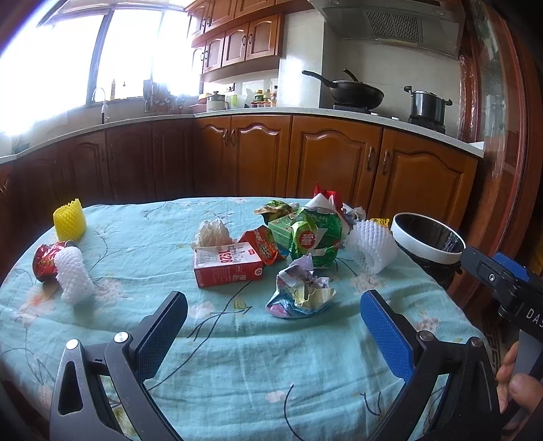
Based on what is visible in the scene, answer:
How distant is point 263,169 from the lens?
1.24m

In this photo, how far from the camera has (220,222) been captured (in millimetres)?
323

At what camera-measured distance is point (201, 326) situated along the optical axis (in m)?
0.21

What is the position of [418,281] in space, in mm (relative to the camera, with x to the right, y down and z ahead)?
(250, 84, 299)

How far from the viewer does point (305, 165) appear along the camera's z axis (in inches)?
42.19

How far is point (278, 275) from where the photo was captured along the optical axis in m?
0.23

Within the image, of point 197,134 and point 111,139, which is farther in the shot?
point 197,134

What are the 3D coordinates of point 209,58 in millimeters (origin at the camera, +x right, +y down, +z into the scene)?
(-602, -1629, 1402)

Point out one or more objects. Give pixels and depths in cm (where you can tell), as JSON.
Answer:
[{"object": "green snack bag", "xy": [315, 237], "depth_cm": 32.3}, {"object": "teal floral cloth", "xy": [237, 356], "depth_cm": 18.4}, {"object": "wok", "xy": [353, 91], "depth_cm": 89.1}, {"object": "crumpled wrapper", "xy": [298, 293], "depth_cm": 22.4}, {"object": "white foam net", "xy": [373, 249]}, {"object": "pot", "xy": [426, 105], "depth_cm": 72.3}]

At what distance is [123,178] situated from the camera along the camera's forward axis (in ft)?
3.80

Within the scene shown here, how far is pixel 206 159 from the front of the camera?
151.1 cm

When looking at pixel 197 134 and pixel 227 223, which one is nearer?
pixel 227 223

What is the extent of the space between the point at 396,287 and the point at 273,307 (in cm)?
20.1

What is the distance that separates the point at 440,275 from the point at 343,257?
0.29 metres

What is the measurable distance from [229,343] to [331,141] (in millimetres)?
982

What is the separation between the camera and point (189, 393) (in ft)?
0.46

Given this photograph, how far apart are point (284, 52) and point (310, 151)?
2.885 feet

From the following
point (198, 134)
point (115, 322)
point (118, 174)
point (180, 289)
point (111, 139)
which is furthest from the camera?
point (198, 134)
